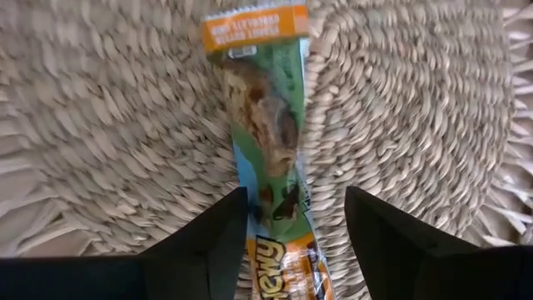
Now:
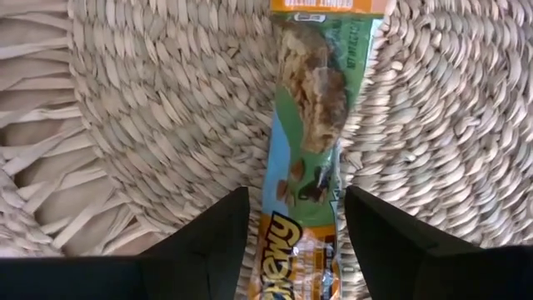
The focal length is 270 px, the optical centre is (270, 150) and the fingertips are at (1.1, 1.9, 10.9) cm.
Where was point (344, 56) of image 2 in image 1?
[282, 81]
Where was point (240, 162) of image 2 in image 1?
[180, 165]
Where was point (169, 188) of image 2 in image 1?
[103, 185]
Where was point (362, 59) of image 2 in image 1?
[299, 80]
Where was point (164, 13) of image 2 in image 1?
[115, 9]
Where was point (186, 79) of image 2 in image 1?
[132, 76]
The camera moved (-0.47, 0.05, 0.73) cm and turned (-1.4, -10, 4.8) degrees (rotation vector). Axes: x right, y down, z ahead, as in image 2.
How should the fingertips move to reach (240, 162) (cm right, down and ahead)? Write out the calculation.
Match in image 1: (180, 165)
Lens distortion: small
With the camera's turn undone = (180, 165) rotated by (1.4, 10, -4.8) degrees = (231, 163)
Shift in x = 231 - 240 = -9 px, too small to triangulate
Estimated depth ~ 11.3 cm
Right of the camera = (x - centre x) * depth / focal length = (240 - 270) * 11.3 / 270 = -1.3 cm
Down from the camera = (y - centre y) * depth / focal length = (162 - 150) * 11.3 / 270 = 0.5 cm
Offset = (right, down, depth) - fingertips = (-1.3, 0.5, 11.3) - (1.1, 1.9, 10.9) = (-2.4, -1.4, 0.4) cm
Between the fingers? maybe
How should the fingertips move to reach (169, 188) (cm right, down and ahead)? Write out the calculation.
Match in image 1: (103, 185)
Lens distortion: small
With the camera's turn undone = (103, 185) rotated by (1.4, 10, -4.8) degrees = (166, 186)
Shift in x = 166 - 169 = -3 px, too small to triangulate
Estimated depth ~ 11.1 cm
Right of the camera = (x - centre x) * depth / focal length = (169 - 270) * 11.1 / 270 = -4.2 cm
Down from the camera = (y - centre y) * depth / focal length = (188 - 150) * 11.1 / 270 = 1.6 cm
Offset = (right, down, depth) - fingertips = (-4.2, 1.6, 11.1) - (1.1, 1.9, 10.9) = (-5.3, -0.3, 0.2) cm
Between the fingers? no
